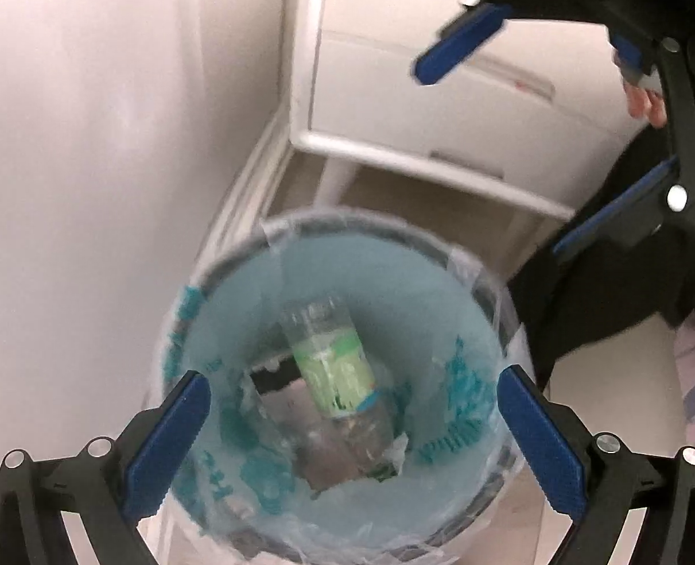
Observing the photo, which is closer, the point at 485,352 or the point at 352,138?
the point at 485,352

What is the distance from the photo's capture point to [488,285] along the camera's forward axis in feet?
0.812

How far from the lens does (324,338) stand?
1.026 feet

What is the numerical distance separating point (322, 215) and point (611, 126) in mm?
314

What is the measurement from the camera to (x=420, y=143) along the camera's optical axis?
34.8cm

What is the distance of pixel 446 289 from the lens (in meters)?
0.274

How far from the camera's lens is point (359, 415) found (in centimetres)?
32.6

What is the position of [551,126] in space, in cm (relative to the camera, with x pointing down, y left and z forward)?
(-15.8, -20.7, 29.0)

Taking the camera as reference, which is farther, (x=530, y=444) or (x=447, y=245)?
(x=447, y=245)

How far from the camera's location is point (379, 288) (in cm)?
30.6

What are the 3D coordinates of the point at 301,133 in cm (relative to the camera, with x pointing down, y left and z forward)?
(-16.0, 5.1, 35.6)

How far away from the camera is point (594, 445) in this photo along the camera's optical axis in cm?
6.1

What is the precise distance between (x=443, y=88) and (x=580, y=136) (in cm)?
15.6

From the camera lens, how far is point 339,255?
28.1 centimetres

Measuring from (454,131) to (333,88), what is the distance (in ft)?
0.424

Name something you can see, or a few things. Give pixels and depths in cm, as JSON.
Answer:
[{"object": "white nightstand", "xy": [375, 96], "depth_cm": 31.0}, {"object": "lined trash bin", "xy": [218, 296], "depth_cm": 25.1}]

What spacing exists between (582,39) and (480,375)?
310 millimetres

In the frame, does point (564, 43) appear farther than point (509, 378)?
Yes
